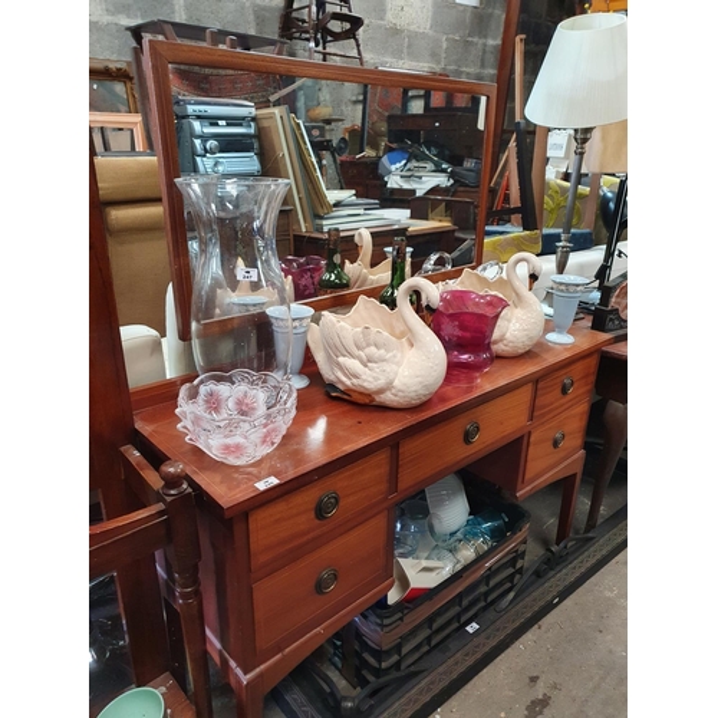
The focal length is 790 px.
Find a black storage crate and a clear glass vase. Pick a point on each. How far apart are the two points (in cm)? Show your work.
Black storage crate: at (437, 606), depth ~ 178.5 cm
Clear glass vase: at (236, 270), depth ~ 149.0 cm
Offset across the image ~ 83.3 cm
Depth offset = 178.5 - 149.0 = 29.5 cm
Straight-line distance = sqrt(offset across the image**2 + depth offset**2) = sqrt(83.3**2 + 29.5**2) = 88.4 cm
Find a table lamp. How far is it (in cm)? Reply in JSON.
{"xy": [582, 91], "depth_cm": 194.7}
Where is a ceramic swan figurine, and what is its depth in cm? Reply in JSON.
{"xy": [381, 351], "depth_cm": 143.9}
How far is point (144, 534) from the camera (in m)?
1.198
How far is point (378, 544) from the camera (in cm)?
151.7
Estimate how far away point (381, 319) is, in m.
1.614
